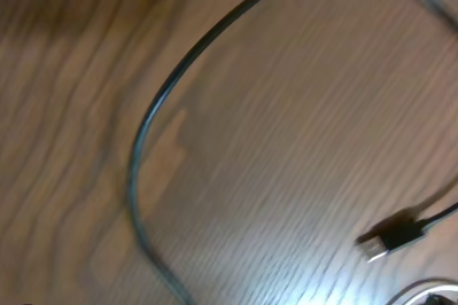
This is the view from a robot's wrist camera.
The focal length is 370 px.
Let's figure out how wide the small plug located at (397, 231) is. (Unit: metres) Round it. Somewhere near 0.02 metres.
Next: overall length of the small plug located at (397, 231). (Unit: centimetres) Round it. Probably 4 centimetres.
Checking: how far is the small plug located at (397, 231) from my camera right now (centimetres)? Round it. 24 centimetres.
